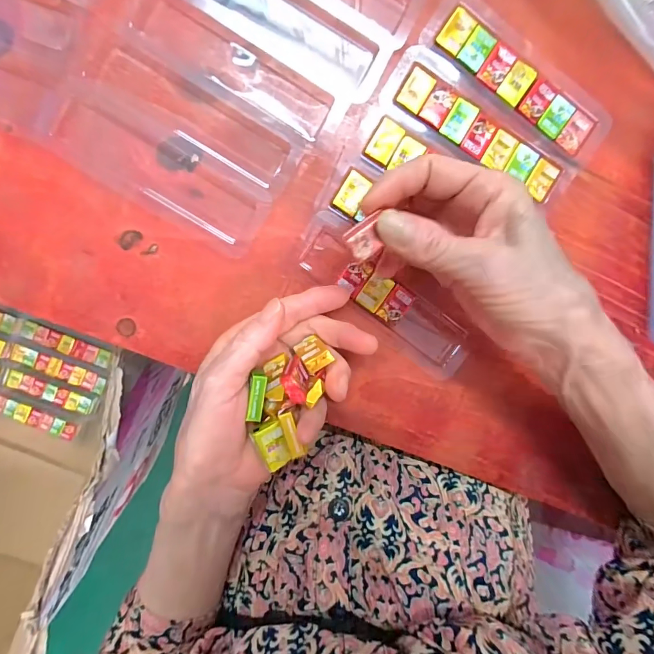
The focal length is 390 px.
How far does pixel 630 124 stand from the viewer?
26.3cm

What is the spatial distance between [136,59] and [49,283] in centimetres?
14.7

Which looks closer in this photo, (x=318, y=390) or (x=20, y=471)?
(x=318, y=390)

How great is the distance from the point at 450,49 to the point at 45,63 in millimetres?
246

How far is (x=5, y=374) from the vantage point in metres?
0.575

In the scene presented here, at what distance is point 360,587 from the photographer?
260 millimetres

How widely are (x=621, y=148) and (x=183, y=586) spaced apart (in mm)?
409

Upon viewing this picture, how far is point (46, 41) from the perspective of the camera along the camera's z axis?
22.2 centimetres

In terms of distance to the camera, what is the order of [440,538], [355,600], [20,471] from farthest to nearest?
[20,471]
[440,538]
[355,600]

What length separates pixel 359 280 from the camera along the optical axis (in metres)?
0.253

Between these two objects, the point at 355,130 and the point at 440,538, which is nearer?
the point at 355,130

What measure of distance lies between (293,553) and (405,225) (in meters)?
0.230

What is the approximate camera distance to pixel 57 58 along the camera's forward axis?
224 millimetres

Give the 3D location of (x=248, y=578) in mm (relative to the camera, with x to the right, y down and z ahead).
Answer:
(-56, 178, 288)

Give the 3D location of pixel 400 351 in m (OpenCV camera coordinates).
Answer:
(0.051, 0.016, 0.271)

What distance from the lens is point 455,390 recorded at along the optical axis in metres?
0.280

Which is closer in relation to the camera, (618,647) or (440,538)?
(618,647)

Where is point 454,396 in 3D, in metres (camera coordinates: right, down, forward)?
(0.092, 0.048, 0.281)

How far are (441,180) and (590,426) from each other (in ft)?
0.529

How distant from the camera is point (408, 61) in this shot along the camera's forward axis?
0.234 metres

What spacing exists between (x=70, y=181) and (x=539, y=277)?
0.267 meters

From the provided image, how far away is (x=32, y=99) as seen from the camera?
8.92 inches

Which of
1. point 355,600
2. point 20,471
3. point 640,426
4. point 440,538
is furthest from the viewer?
point 20,471
